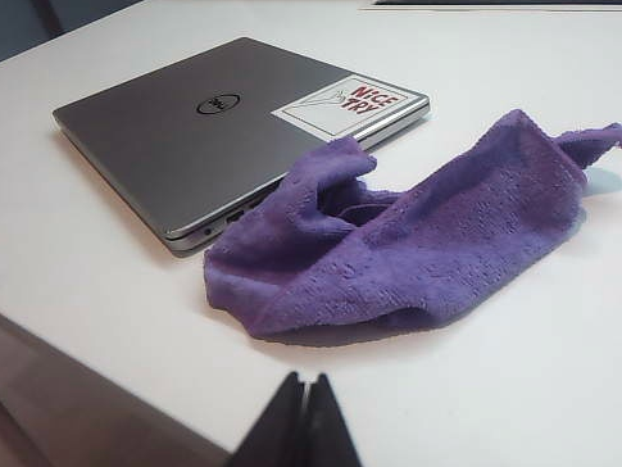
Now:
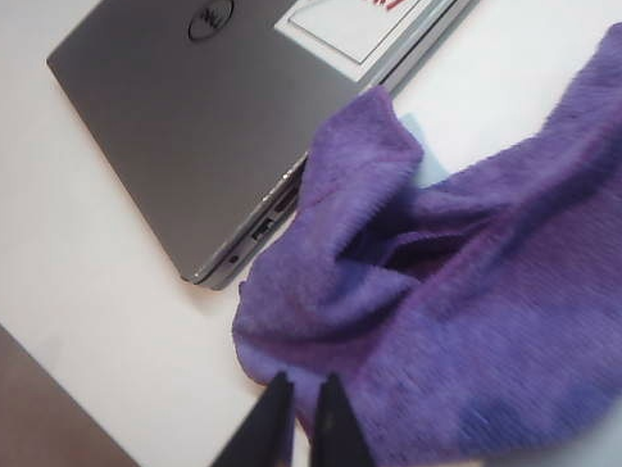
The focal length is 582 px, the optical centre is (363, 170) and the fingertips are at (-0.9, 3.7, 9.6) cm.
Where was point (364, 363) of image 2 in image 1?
[314, 264]
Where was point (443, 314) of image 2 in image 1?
[373, 243]
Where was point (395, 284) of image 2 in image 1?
[345, 225]
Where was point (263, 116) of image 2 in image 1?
[252, 154]
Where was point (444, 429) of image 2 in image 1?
[367, 291]
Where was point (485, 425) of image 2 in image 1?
[394, 291]
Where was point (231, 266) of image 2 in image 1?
[203, 237]
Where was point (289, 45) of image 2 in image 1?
[281, 122]
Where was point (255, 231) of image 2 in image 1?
[230, 217]
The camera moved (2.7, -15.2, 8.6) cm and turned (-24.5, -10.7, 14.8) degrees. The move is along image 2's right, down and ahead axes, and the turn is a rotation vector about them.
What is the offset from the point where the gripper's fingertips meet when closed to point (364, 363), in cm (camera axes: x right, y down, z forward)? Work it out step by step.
Match in image 1: (314, 264)
Lens distortion: small
Without the rotation = (314, 264) rotated by (24.5, 10.7, -14.8) degrees = (417, 8)
Parallax in y = 8 - 363 = -355 px
Pixels from centre = 8 - 170 = -162 px
Depth = (focal length * move down - pixels from centre * move ahead) / parallax = (582 * (-15.2) - (-162) * 8.6) / (-355) = (-8846.4 - (-1393.2)) / (-355) = -7453.2 / (-355) = 21.0 cm
Right of the camera = (x - centre x) * depth / focal length = (364 - 363) * 21.0 / 582 = 0.0 cm
Down from the camera = (y - centre y) * depth / focal length = (363 - 170) * 21.0 / 582 = 7.0 cm
Offset = (right, down, depth) - fingertips = (0.0, 7.0, 21.0) - (-0.9, 3.7, 9.6) = (0.9, 3.3, 11.4) cm
Is that point where the fingertips would close? no
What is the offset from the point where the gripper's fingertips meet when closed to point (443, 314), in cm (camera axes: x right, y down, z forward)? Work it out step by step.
Match in image 1: (373, 243)
Lens distortion: small
Without the rotation = (373, 243) rotated by (24.5, 10.7, -14.8) degrees = (472, -31)
Parallax in y = -31 - 314 = -345 px
Pixels from centre = -31 - 170 = -201 px
Depth = (focal length * move down - pixels from centre * move ahead) / parallax = (582 * (-15.2) - (-201) * 8.6) / (-345) = (-8846.4 - (-1728.6)) / (-345) = -7117.8 / (-345) = 20.6 cm
Right of the camera = (x - centre x) * depth / focal length = (443 - 363) * 20.6 / 582 = 2.8 cm
Down from the camera = (y - centre y) * depth / focal length = (314 - 170) * 20.6 / 582 = 5.1 cm
Offset = (right, down, depth) - fingertips = (2.8, 5.1, 20.6) - (-0.9, 3.7, 9.6) = (3.7, 1.4, 11.0) cm
Is that point where the fingertips would close? no
